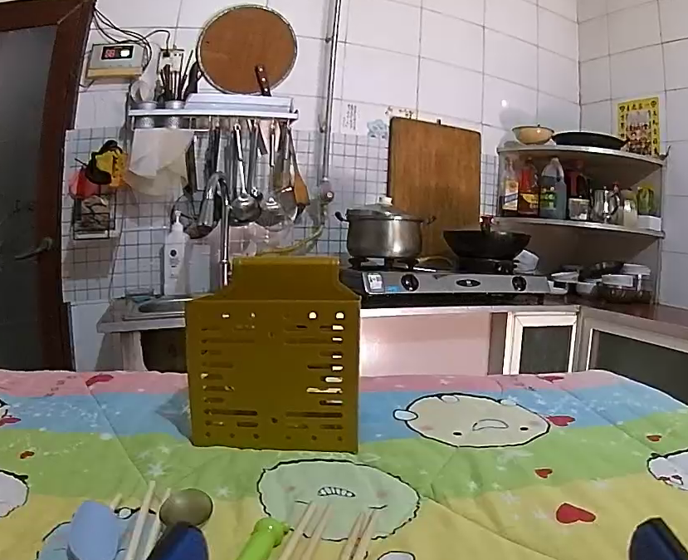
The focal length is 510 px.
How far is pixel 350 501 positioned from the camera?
32.4 centimetres

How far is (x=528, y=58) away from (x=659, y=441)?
2289mm

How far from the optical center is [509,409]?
1.632ft

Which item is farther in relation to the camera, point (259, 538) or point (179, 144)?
point (179, 144)

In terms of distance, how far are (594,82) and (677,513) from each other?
2531 millimetres

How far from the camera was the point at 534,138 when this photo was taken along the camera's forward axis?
6.702ft

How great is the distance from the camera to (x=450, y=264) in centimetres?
184.2

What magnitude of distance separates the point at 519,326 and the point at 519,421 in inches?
46.69

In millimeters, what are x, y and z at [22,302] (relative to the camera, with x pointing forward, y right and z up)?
(1555, -1141, -25)

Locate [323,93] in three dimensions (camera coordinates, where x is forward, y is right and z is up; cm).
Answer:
(186.6, -9.4, 71.4)

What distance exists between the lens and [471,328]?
5.125 ft

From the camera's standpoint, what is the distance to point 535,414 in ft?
1.57

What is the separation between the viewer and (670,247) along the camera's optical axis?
186.6 centimetres

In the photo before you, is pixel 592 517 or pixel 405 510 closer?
pixel 592 517

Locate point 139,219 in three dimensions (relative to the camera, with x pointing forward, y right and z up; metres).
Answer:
(1.670, -0.709, 0.228)

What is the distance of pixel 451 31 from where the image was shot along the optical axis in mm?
2054

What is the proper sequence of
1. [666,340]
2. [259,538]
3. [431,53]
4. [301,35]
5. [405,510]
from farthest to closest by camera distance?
1. [431,53]
2. [301,35]
3. [666,340]
4. [405,510]
5. [259,538]

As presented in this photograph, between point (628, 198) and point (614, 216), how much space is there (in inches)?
4.98

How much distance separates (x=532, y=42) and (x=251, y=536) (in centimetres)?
254.9

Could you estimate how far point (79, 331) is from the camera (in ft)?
5.31

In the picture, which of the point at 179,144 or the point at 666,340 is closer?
the point at 666,340

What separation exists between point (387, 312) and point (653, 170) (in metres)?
1.46

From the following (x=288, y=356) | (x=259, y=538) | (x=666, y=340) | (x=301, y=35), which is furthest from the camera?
(x=301, y=35)
